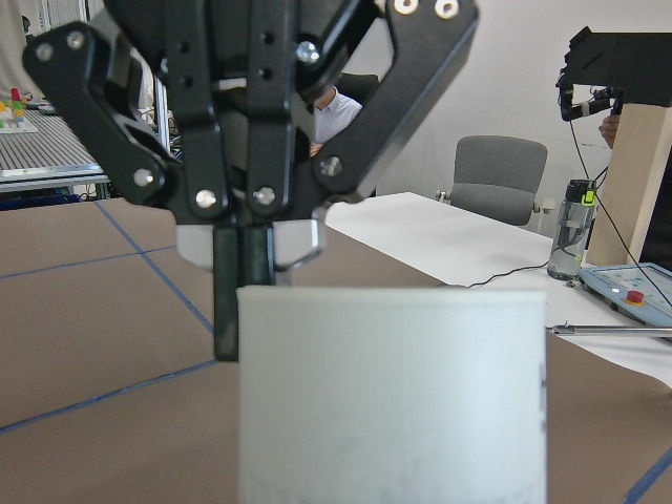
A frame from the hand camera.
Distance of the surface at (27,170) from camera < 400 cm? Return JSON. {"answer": true}
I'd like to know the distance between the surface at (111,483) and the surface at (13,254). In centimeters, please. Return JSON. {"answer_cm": 62}
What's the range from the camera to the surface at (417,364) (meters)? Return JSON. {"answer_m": 0.09}
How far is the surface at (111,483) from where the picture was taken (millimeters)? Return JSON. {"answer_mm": 424}
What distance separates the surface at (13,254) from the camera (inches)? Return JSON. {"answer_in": 34}
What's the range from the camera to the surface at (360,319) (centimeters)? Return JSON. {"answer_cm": 9}
